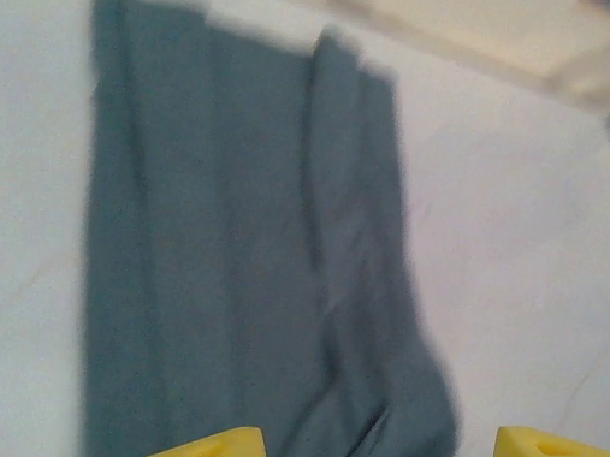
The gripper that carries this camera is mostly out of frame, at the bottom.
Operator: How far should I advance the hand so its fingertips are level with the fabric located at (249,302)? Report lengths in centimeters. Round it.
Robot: 22 cm
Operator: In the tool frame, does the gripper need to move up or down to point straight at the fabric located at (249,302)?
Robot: down
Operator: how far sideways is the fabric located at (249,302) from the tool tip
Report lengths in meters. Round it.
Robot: left: 0.09 m
